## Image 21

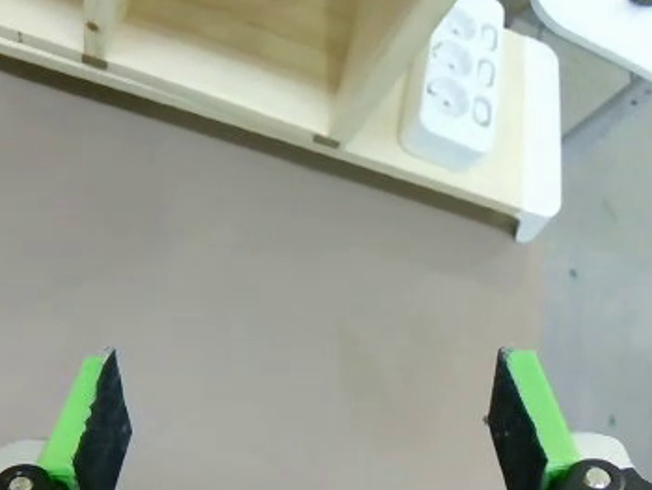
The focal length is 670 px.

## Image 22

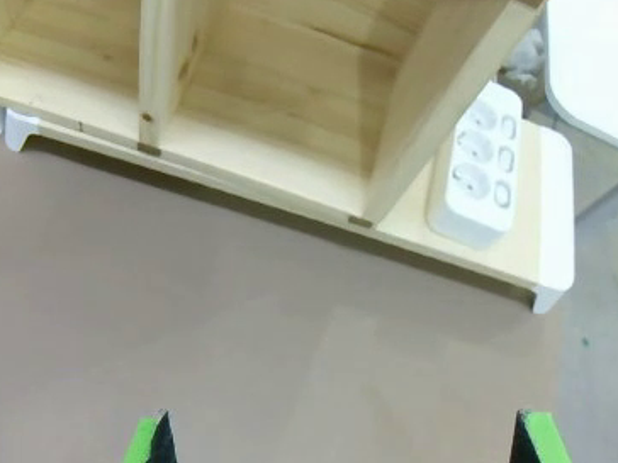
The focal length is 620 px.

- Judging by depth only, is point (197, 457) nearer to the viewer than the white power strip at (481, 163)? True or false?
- True
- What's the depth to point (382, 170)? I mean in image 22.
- 49.2 centimeters
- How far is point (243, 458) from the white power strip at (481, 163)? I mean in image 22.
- 33.4 centimeters
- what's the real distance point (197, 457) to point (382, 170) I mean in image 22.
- 27.5 centimeters
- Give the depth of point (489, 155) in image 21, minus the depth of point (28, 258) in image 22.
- 8.1 centimeters
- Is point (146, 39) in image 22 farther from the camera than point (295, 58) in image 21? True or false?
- False
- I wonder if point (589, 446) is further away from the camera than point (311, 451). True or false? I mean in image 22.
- True
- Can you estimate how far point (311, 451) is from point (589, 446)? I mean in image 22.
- 138.2 centimeters
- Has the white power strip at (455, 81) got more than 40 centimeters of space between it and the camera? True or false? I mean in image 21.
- True
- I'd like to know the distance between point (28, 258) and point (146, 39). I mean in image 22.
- 22.7 centimeters
